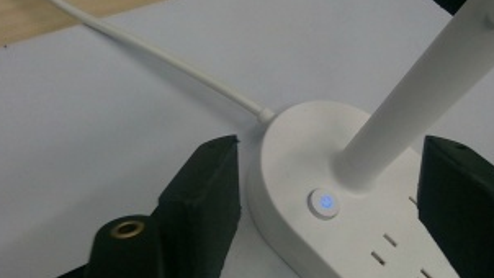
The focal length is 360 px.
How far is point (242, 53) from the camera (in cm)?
26.1
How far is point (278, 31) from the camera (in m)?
0.29
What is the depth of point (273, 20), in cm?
29.6
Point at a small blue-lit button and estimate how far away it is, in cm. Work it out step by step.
Position in the image: (323, 200)
Edge pixels: (323, 188), (323, 218)
Apparent size = 218 - 188 = 30 px
Real size ~ 1.5 cm
Depth = focal length * real size / apparent size = 360 * 1.5 / 30 = 18.0 cm
